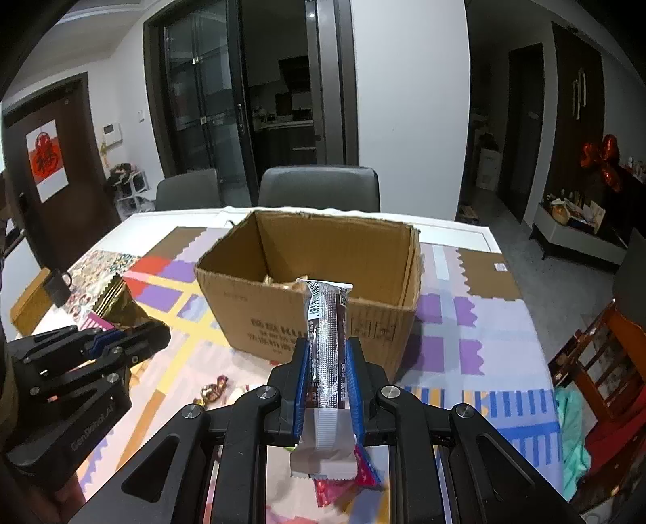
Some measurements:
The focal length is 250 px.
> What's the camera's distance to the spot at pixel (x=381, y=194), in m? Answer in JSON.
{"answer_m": 1.366}
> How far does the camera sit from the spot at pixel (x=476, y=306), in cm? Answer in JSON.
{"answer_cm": 37.2}
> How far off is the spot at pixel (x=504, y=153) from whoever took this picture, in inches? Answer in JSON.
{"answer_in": 89.8}
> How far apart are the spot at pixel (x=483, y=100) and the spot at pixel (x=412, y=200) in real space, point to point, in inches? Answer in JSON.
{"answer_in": 114.4}
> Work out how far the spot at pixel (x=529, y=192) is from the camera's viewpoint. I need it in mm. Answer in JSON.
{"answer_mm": 1841}
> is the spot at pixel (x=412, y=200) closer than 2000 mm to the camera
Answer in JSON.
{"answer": true}
